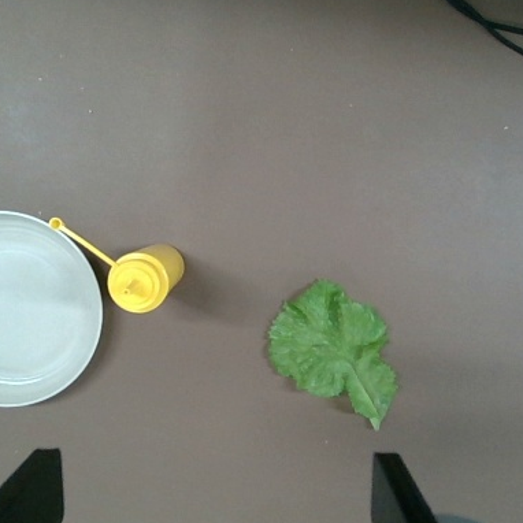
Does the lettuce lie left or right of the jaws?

The lettuce lies to the gripper's right.

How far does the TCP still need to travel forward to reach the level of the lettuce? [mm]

The remaining forward travel before the fingers are even with the lettuce is 389 mm.

